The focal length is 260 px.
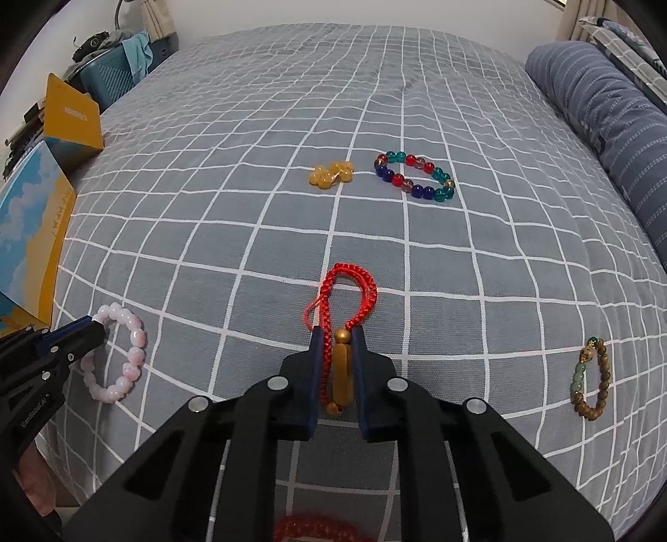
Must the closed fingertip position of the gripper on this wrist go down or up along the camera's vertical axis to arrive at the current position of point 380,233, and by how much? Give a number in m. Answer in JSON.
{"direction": "up", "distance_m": 0.062}

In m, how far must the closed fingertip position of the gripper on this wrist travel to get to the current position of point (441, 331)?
0.056

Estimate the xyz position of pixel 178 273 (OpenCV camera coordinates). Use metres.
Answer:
(-0.109, 0.001, 0.148)

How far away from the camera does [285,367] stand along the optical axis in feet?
0.289

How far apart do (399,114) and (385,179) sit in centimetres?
16.2

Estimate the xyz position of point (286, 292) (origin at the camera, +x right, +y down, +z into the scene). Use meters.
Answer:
(-0.031, 0.012, 0.143)

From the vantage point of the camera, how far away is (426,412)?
0.063m

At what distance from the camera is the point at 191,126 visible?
0.918ft

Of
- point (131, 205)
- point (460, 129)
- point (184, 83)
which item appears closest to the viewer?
point (131, 205)

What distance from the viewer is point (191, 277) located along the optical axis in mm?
146

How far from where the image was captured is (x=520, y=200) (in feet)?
0.641

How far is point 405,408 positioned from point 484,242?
146 millimetres

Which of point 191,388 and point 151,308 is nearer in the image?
point 191,388

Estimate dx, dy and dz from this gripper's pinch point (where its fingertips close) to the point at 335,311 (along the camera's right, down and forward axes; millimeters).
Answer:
(-4, -15, 10)

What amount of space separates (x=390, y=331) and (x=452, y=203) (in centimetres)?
11.8

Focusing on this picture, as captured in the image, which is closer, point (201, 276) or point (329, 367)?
point (329, 367)

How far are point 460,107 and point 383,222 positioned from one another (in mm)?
332

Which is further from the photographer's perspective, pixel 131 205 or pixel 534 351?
pixel 131 205

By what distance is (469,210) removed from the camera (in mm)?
183

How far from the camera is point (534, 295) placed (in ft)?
0.469

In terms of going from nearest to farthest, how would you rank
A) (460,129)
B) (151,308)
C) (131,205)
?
(151,308) → (131,205) → (460,129)

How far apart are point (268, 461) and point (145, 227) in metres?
0.212

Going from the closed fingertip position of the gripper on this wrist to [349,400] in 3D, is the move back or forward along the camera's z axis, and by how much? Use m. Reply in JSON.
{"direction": "back", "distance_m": 0.019}

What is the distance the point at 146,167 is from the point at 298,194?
0.217 metres

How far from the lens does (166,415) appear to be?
10.5 centimetres

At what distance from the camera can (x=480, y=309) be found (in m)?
0.140

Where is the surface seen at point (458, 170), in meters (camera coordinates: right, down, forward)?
(0.112, -0.096, 0.212)
